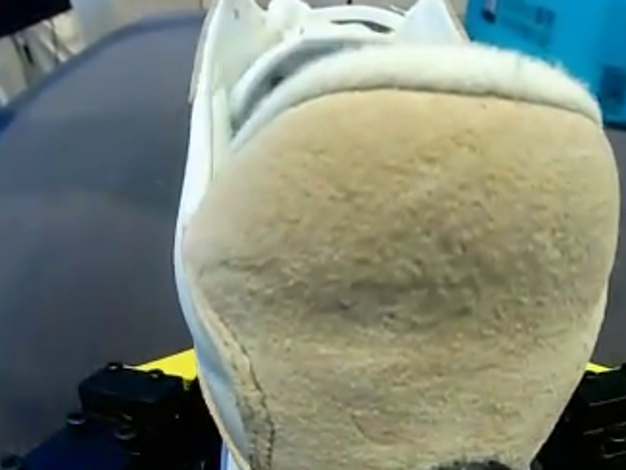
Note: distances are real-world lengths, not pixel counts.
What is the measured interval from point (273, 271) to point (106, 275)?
15.7cm

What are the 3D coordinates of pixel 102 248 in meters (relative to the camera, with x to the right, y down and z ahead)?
(-0.110, 0.009, 0.192)

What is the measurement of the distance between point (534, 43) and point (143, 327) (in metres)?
0.46

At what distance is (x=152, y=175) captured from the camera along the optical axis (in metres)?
0.24

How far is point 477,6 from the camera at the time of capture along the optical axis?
51.5 cm

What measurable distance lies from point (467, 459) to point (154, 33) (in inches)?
28.31

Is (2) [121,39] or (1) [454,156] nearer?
(1) [454,156]

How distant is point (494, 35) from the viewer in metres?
0.47

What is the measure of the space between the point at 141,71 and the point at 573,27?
0.47 meters

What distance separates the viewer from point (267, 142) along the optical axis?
51mm

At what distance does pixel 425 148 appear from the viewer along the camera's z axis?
4.6 centimetres

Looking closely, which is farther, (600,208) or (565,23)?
(565,23)

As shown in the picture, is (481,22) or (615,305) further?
(481,22)

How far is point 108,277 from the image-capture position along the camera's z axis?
17.7 centimetres

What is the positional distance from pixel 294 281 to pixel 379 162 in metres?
0.02

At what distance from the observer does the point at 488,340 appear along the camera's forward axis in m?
0.05

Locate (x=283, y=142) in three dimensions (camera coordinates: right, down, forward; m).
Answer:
(-0.004, -0.011, 0.050)

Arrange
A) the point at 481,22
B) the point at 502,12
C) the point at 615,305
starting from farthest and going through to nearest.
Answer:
the point at 481,22
the point at 502,12
the point at 615,305

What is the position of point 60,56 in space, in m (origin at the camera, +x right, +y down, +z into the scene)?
(-0.804, -0.514, 0.983)

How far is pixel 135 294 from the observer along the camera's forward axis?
16.9 centimetres

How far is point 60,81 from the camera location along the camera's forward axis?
42.0cm

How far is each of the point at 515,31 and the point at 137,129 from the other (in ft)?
1.45

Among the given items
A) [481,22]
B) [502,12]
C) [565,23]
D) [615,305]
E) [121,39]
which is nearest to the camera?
[615,305]
